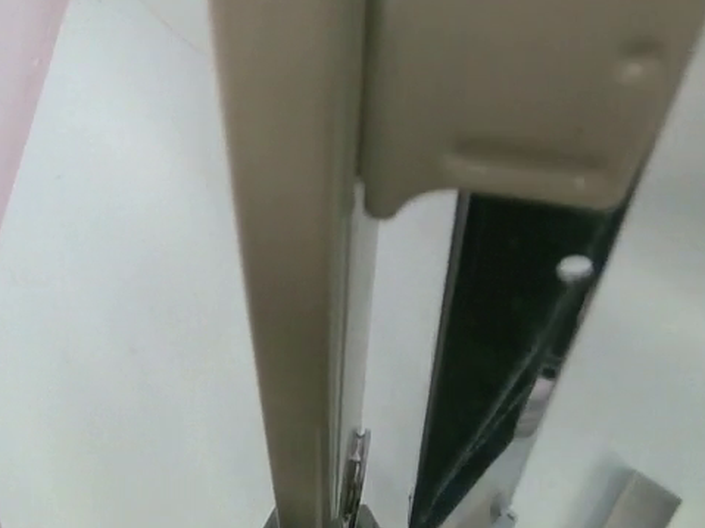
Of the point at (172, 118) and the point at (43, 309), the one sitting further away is the point at (43, 309).
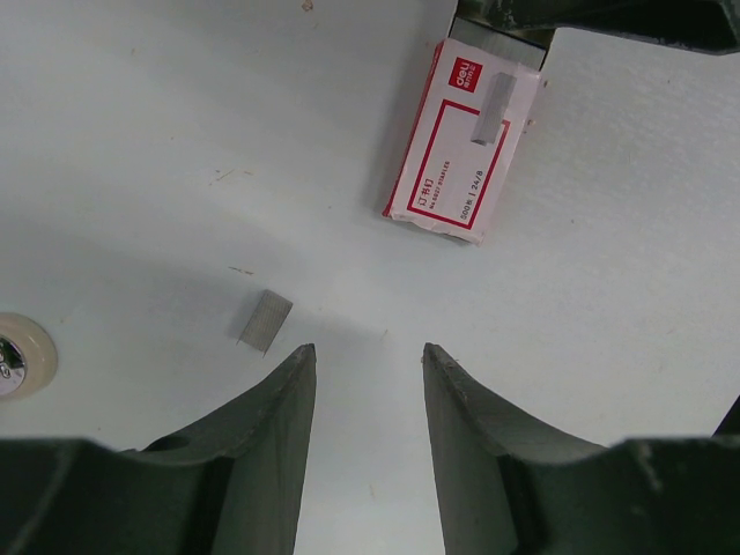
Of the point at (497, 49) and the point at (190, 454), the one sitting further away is the point at (497, 49).
